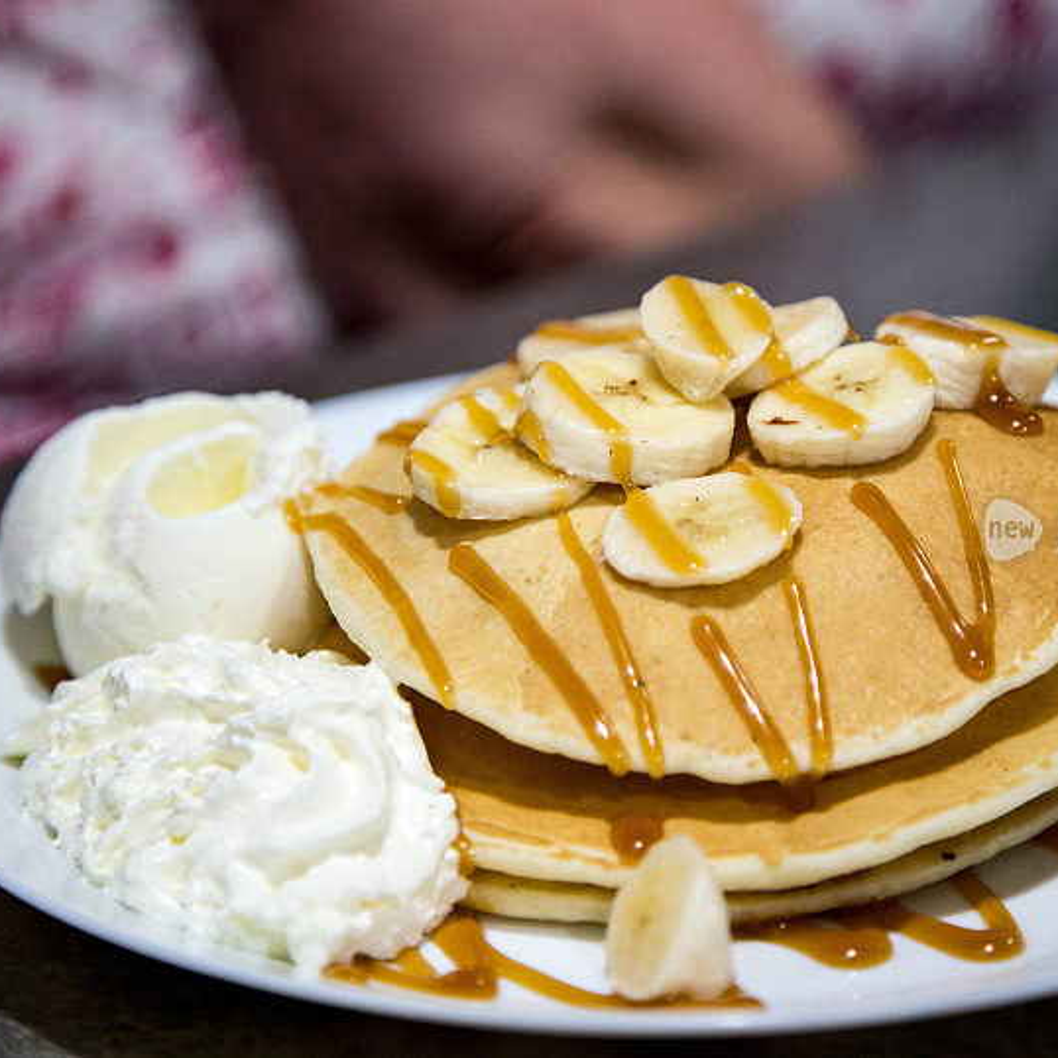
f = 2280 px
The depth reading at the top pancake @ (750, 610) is 37.5 centimeters.
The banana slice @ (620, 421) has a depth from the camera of 39.4 centimeters.
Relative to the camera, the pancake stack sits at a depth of 36.9 centimeters.
